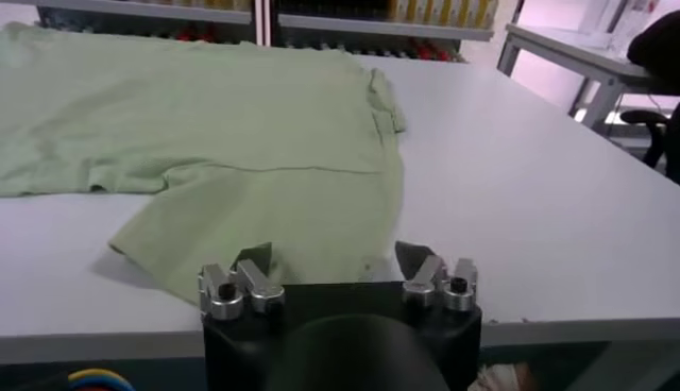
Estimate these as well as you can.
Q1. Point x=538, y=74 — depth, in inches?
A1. 90.8 in.

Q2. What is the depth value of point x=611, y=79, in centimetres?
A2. 92.1 cm.

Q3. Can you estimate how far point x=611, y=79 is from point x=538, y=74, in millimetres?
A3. 1583 mm.

